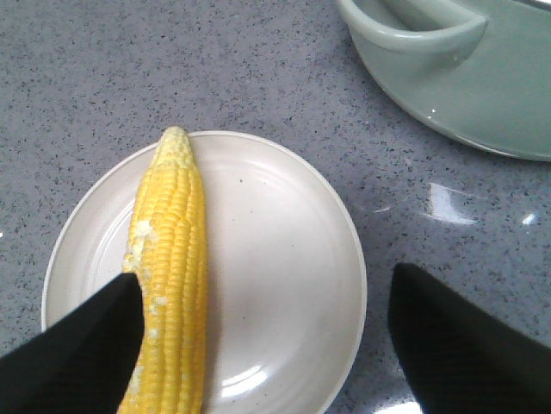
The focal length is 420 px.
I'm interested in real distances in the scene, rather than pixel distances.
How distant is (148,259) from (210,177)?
80 mm

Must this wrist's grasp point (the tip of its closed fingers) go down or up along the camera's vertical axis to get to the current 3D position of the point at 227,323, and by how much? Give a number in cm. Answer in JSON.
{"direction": "down", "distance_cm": 5.3}

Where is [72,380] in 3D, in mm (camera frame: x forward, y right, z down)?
(72, -32, 32)

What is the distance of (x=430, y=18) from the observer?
0.190 metres

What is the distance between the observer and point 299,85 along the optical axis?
319 millimetres

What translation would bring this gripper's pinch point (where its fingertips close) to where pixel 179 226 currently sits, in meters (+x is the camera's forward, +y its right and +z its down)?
(0.123, -0.050, -0.008)

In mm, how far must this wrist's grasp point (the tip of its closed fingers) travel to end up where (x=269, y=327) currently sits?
147

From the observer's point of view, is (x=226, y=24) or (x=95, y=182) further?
(x=226, y=24)

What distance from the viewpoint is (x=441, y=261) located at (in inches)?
10.27

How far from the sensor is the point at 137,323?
0.105m

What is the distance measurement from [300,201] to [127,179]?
11.9cm

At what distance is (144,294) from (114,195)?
19.7 cm

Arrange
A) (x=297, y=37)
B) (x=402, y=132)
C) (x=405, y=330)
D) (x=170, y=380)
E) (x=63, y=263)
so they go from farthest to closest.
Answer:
(x=297, y=37) → (x=402, y=132) → (x=63, y=263) → (x=170, y=380) → (x=405, y=330)

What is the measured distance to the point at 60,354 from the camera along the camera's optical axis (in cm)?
7.6

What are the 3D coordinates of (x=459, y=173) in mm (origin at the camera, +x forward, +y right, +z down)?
(277, 124, -9)

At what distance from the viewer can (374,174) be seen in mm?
286

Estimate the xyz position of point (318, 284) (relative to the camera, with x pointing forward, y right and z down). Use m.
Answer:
(0.259, 0.032, 0.058)

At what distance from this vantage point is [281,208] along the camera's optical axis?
279 mm

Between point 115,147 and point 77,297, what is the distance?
115 millimetres

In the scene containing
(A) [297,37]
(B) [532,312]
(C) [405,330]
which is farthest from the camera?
(A) [297,37]

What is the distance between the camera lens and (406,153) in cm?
28.8

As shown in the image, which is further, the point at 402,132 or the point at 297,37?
the point at 297,37

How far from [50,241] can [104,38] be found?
6.95 inches

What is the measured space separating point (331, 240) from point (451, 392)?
17.9 centimetres

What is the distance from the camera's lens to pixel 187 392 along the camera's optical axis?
0.223m

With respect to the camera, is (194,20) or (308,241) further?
(194,20)

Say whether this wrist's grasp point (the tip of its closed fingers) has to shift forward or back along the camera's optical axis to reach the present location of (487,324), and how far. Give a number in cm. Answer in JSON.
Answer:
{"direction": "back", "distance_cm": 3.4}
